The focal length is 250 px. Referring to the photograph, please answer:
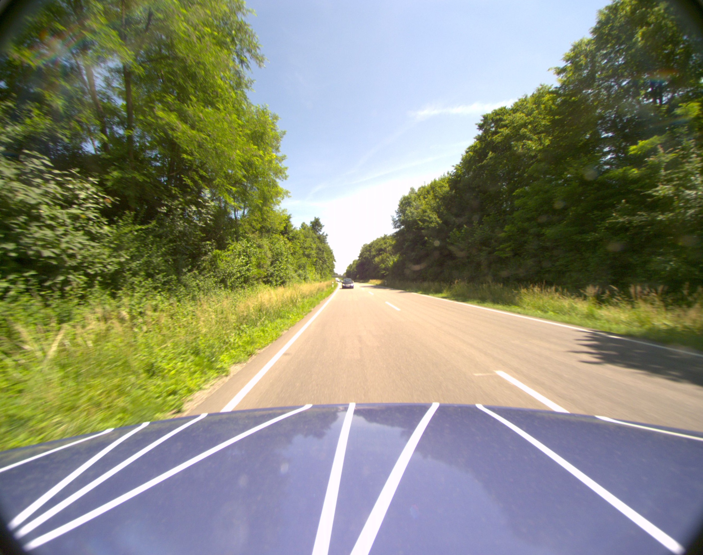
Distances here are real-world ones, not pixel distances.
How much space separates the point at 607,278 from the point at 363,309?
36.5 ft

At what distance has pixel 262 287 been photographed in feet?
55.6

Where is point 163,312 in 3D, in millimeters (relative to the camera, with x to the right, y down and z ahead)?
(-5315, 914, 6933)

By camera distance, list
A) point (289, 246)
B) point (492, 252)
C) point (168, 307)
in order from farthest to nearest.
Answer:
1. point (289, 246)
2. point (492, 252)
3. point (168, 307)

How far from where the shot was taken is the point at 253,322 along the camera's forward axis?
8.06m

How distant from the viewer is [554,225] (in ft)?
53.8

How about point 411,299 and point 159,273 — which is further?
point 411,299

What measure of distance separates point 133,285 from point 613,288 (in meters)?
17.6

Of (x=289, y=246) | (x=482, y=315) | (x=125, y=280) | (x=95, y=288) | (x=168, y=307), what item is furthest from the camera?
(x=289, y=246)

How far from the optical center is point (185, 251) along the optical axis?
9.26 metres

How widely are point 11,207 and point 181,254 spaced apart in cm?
448

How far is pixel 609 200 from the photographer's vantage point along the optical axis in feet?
40.5

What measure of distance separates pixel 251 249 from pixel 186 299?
20.7 ft

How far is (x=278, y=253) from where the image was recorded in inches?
733

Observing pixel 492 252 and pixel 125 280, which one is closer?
pixel 125 280

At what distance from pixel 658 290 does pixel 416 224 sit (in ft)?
95.5

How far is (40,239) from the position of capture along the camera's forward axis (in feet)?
15.1

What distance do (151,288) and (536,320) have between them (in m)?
12.5

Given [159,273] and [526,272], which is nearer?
[159,273]

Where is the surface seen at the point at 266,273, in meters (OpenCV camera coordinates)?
(-6.09, -0.49, 17.35)

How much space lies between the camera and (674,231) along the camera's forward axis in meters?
9.07

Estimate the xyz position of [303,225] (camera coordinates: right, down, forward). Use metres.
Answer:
(-12.82, -14.38, 64.30)

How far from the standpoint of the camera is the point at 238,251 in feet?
39.4
